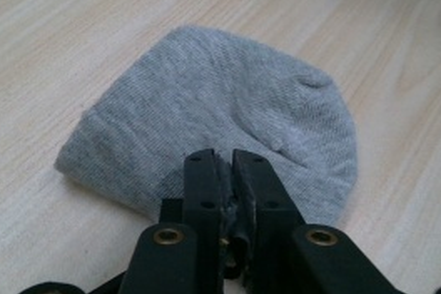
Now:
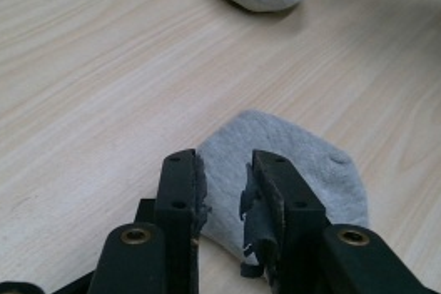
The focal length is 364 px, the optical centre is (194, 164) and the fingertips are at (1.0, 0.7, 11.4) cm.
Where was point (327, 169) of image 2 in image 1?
[296, 98]
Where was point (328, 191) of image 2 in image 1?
[299, 128]
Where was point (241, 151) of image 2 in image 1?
[172, 88]
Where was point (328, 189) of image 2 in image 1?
[299, 126]
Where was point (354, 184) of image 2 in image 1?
[337, 115]
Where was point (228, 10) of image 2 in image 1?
out of view
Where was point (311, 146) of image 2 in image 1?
[272, 67]
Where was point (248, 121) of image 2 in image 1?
[181, 42]
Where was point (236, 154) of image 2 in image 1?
[164, 93]
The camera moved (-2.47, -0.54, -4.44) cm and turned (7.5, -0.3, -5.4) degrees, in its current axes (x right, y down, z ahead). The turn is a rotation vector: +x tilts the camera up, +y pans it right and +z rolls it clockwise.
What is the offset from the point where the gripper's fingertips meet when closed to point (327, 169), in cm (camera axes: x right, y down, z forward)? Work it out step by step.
Same point in image 1: (296, 98)
Lens distortion: small
With the camera's turn undone = (296, 98) rotated by (-7.5, 0.3, 5.4) degrees = (300, 156)
Disparity in x = 300 - 327 = -27 px
Pixels from centre = 300 - 194 = 106 px
Depth = (focal length * move right - pixels from centre * move ahead) / disparity = (364 * (-2.47) - 106 * (-4.44)) / (-27) = (-899.08 - (-470.64)) / (-27) = -428.44 / (-27) = 15.9 cm
Right of the camera = (x - centre x) * depth / focal length = (327 - 194) * 15.9 / 364 = 5.8 cm
Down from the camera = (y - centre y) * depth / focal length = (169 - 164) * 15.9 / 364 = 0.2 cm
From the fingertips = (right, down, depth) - fingertips = (5.8, 0.2, 15.9) - (1.0, 0.7, 11.4) = (4.8, -0.5, 4.5) cm
Between the fingers? no
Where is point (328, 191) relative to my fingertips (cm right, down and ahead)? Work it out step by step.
Same point in image 1: (299, 128)
Lens distortion: small
With the camera's turn undone = (299, 128) rotated by (-7.5, 0.3, 5.4) degrees = (301, 186)
Disparity in x = 301 - 328 = -27 px
Pixels from centre = 301 - 194 = 107 px
Depth = (focal length * move right - pixels from centre * move ahead) / disparity = (364 * (-2.47) - 107 * (-4.44)) / (-27) = (-899.08 - (-475.08)) / (-27) = -424 / (-27) = 15.7 cm
Right of the camera = (x - centre x) * depth / focal length = (328 - 194) * 15.7 / 364 = 5.8 cm
Down from the camera = (y - centre y) * depth / focal length = (191 - 164) * 15.7 / 364 = 1.2 cm
From the fingertips = (right, down, depth) - fingertips = (5.8, 1.2, 15.7) - (1.0, 0.7, 11.4) = (4.8, 0.5, 4.3) cm
Between the fingers? no
